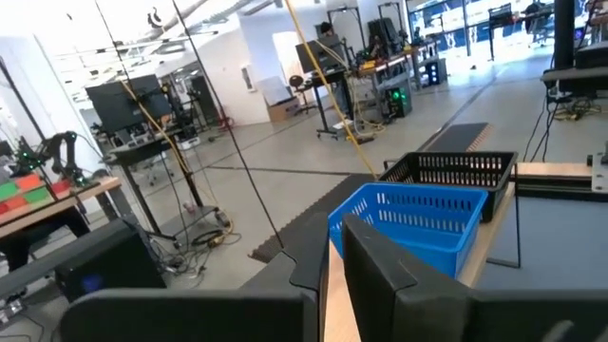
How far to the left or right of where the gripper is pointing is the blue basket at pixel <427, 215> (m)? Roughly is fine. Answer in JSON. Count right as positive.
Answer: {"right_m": 0.14}
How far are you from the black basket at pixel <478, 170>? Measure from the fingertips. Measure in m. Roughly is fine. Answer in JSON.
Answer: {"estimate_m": 0.40}
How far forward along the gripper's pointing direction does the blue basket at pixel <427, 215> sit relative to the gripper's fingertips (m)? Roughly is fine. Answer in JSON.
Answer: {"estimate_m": 0.24}
